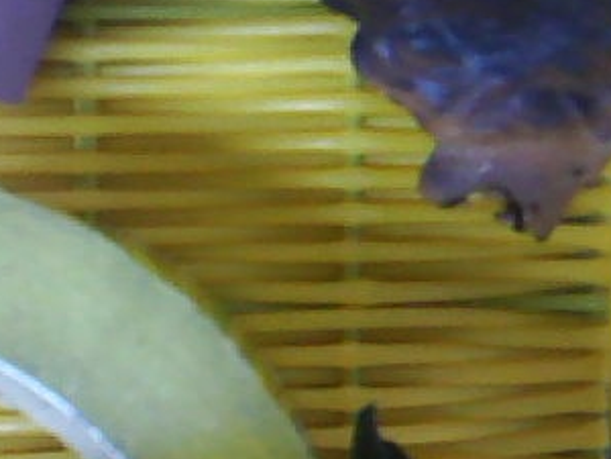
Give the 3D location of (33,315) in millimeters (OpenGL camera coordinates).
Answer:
(-26, -8, -96)

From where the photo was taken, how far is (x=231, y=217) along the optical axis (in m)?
0.145

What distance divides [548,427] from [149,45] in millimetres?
79

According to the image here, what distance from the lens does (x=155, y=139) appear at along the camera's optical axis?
14.5 cm

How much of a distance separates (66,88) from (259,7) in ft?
0.099

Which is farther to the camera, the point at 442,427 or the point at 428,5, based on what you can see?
the point at 442,427

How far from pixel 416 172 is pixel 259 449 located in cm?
6.2

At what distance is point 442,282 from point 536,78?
39 millimetres

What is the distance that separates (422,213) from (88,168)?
0.159 feet

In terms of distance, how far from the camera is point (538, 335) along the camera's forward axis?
0.146m

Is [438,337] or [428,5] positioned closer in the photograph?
[428,5]

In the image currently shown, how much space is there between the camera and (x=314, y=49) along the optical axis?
14.5 cm

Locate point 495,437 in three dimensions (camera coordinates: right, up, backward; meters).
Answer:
(0.027, -0.030, -0.146)

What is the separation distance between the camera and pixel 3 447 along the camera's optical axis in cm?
14.4

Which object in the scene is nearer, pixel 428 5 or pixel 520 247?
pixel 428 5

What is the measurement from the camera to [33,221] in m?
0.097

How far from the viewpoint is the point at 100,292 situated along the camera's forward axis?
0.096 meters

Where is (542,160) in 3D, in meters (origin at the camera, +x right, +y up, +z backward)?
(0.029, 0.009, -0.127)

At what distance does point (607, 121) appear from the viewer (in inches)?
4.80

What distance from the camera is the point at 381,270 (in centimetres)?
14.6
